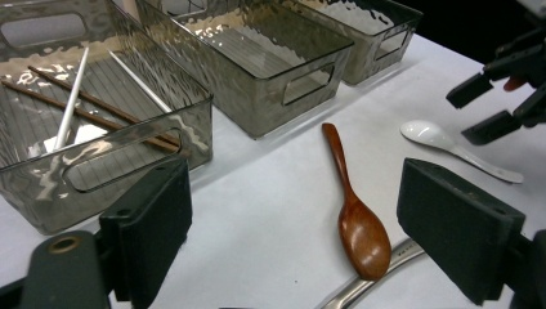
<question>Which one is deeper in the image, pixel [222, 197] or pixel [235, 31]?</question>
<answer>Pixel [235, 31]</answer>
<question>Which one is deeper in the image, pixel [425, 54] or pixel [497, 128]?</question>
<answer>Pixel [425, 54]</answer>
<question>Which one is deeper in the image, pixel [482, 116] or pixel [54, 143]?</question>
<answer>Pixel [482, 116]</answer>
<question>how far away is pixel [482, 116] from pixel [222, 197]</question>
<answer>37.7 centimetres</answer>
